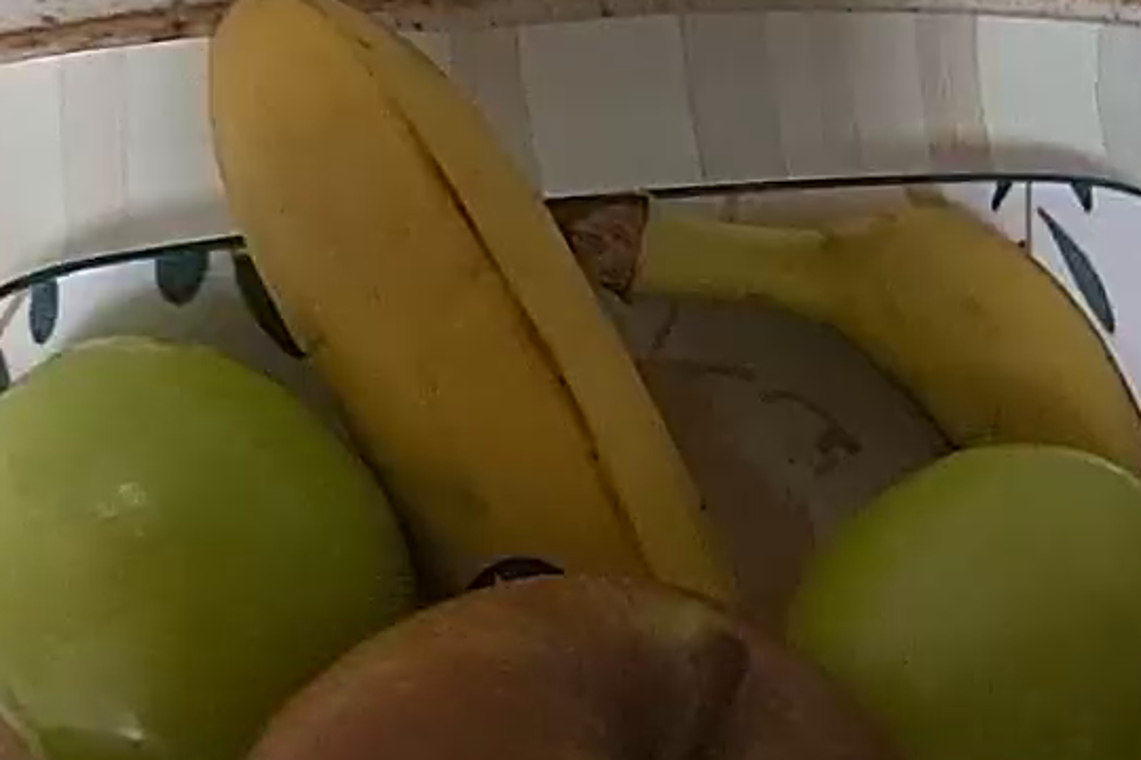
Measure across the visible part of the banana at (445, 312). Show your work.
Actual size ≈ 3.2 cm
Edges: (327, 380), (565, 244)
Size in the image = √((565 − 327)² + (380 − 244)²) = 274 px
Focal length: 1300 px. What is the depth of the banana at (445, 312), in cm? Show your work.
Distance = focal length × actual size / size in the image = 1300 × 3.2 / 274 = 15.2 cm
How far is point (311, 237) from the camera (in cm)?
14.9
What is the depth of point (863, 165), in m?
0.22
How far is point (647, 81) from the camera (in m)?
0.22
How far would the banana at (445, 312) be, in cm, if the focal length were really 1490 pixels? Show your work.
Distance = focal length × actual size / size in the image = 1490 × 3.2 / 274 = 17.4 cm
